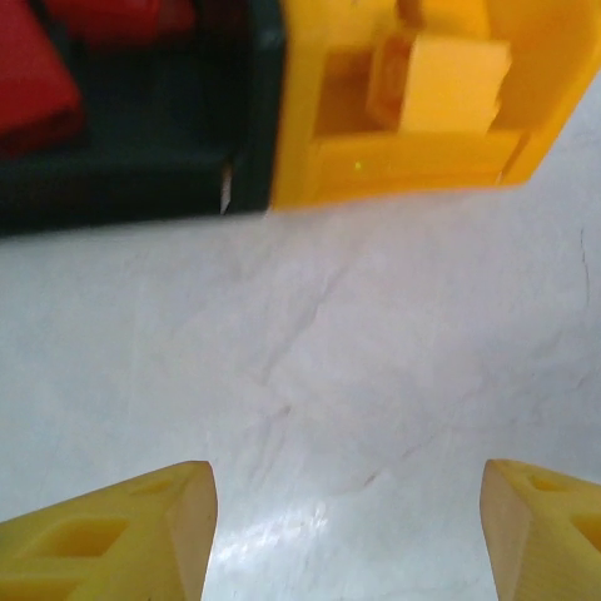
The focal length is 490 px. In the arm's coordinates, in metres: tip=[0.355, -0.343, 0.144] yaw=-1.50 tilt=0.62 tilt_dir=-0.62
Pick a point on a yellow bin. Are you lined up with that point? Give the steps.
Yellow bin: at (551, 75)
Spot straight below the gripper: (223, 391)
Error right in the picture ≈ 0.114 m
Error up in the picture ≈ 0.124 m
Picture right, in the arm's axes = (cos(yaw), sin(yaw)) = (cos(-1.50), sin(-1.50)) = (0.071, -0.997)
Picture up, in the arm's axes = (-sin(yaw), cos(yaw)) = (0.997, 0.071)
Move = error right * picture right + error up * picture up = 0.114 * (0.071, -0.997) + 0.124 * (0.997, 0.071) = (0.132, -0.105) m
New position = tip + move = (0.355, -0.343) + (0.132, -0.105) = (0.487, -0.448) m
Length of the move = sqrt(0.132^2 + (-0.105)^2) = 0.169 m
Lined up (within 0.02 m)? 0.169 >= 0.02, so no
